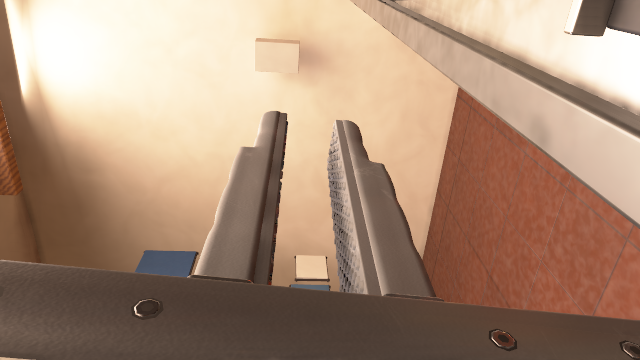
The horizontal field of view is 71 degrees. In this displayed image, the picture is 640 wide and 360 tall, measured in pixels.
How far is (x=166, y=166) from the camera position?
3624 mm

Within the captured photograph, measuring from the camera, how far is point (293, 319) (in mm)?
72

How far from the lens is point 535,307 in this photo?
2.31 meters

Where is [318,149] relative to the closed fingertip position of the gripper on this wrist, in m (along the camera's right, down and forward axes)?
(-0.007, -0.230, 3.423)

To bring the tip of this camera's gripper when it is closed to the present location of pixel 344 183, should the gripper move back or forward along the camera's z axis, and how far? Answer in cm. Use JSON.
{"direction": "back", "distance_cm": 6.0}

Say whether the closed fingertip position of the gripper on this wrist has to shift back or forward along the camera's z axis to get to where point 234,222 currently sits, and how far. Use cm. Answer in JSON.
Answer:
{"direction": "back", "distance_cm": 9.3}

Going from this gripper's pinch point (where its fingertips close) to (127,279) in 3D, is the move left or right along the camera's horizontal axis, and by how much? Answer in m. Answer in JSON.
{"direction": "left", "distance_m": 0.027}

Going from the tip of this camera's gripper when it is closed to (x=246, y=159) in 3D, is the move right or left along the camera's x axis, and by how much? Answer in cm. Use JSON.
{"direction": "left", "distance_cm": 1.9}

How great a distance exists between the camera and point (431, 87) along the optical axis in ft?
11.32

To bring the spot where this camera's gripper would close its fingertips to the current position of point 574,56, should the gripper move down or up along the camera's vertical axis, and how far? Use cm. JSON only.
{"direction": "up", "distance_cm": 8.2}

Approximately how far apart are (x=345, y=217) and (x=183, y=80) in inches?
134.84

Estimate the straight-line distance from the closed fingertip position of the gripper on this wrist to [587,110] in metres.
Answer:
0.21

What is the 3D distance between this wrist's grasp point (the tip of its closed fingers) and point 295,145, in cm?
341.2

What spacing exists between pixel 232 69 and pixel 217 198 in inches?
43.62

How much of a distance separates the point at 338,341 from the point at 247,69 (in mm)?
3392

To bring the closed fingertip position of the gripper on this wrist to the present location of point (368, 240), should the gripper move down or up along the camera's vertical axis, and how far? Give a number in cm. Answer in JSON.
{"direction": "down", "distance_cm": 3.4}

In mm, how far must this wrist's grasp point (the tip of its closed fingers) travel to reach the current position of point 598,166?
201

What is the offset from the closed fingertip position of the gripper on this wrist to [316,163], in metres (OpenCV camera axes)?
(-0.023, -0.118, 3.479)

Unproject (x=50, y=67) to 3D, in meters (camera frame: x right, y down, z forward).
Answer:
(-1.949, -0.813, 3.226)

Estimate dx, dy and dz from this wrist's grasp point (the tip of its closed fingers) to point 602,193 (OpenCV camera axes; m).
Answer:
(0.184, 0.027, 0.075)
